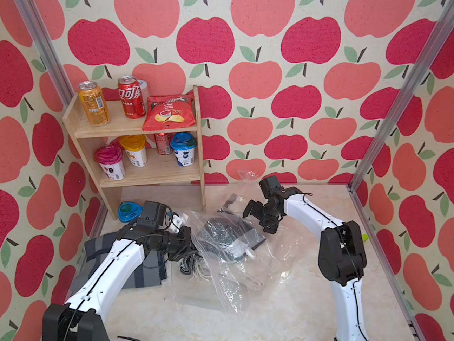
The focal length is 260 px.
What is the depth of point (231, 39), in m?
0.820
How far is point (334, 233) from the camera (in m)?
0.592
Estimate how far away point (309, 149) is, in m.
1.131
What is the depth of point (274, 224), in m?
0.934
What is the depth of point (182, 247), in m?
0.698
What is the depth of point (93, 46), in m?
0.820
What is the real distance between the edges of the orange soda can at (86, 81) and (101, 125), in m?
0.120
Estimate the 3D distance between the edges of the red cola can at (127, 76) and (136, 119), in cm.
12.4
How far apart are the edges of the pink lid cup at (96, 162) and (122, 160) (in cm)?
8.5
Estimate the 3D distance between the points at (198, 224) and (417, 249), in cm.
74.7
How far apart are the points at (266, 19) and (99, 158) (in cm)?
69.4
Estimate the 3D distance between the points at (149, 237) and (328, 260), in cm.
41.8
